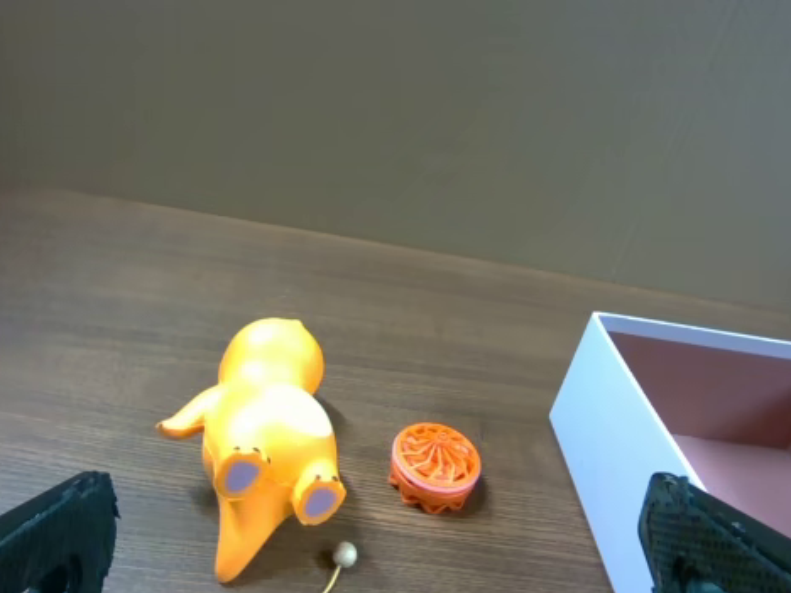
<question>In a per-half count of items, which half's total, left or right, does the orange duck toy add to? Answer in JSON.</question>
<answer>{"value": "left"}</answer>
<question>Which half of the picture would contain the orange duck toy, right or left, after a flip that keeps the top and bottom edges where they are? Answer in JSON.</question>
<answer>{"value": "right"}</answer>
